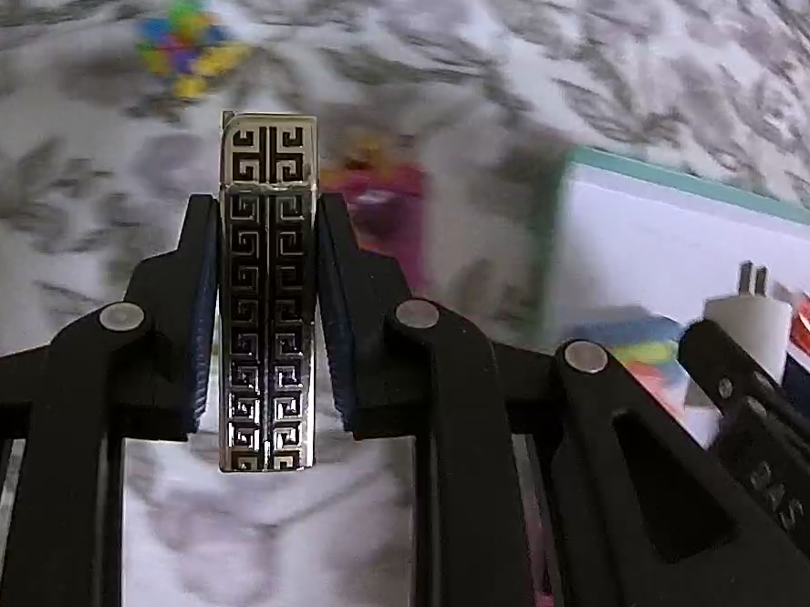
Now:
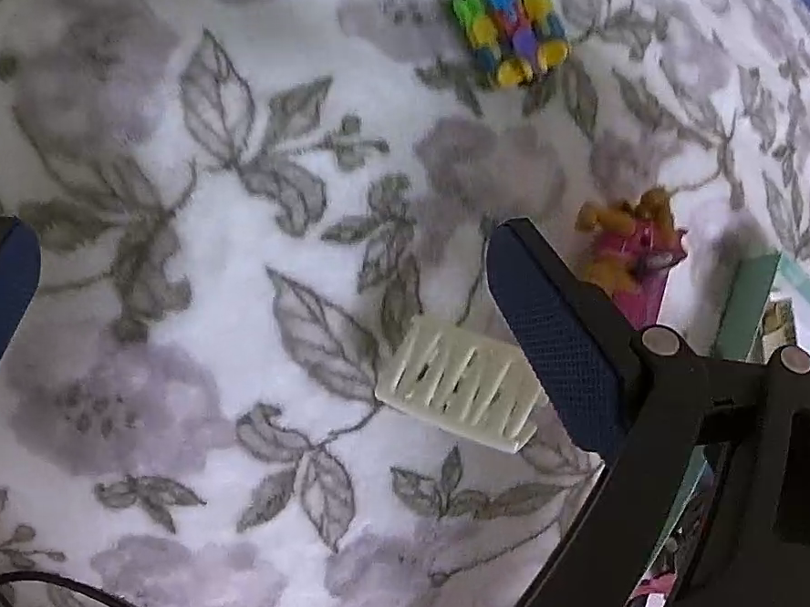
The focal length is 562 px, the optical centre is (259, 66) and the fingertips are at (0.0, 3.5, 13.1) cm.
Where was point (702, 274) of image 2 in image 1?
[485, 199]
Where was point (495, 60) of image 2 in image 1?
[173, 81]
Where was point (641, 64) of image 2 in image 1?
[360, 32]
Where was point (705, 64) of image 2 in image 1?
[437, 7]
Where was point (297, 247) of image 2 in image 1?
[53, 261]
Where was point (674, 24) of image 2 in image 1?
out of view
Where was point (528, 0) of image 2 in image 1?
[180, 26]
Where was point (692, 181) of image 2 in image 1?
[444, 118]
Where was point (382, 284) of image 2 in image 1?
[122, 276]
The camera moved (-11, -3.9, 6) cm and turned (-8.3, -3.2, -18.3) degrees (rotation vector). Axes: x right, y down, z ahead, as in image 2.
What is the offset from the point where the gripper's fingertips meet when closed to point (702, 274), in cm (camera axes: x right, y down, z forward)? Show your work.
Match in image 1: (485, 199)
Lens distortion: too large to triangulate
Estimated depth ≈ 19.5 cm
Right of the camera ≈ 21.6 cm
Down from the camera ≈ 10.1 cm
From the fingertips = (right, down, depth) - fingertips = (21.6, 10.1, 19.5) - (0.0, 3.5, 13.1) = (21.6, 6.6, 6.4) cm
If I closed now, would that point be between the fingertips? no
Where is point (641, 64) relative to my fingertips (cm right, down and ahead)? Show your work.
Match in image 1: (360, 32)
Lens distortion: too large to triangulate
Estimated depth ≈ 23.1 cm
Right of the camera ≈ 18.9 cm
Down from the camera ≈ -0.1 cm
From the fingertips = (right, down, depth) - fingertips = (18.9, -0.1, 23.1) - (0.0, 3.5, 13.1) = (18.9, -3.6, 10.0) cm
If I closed now, would that point be between the fingertips? no
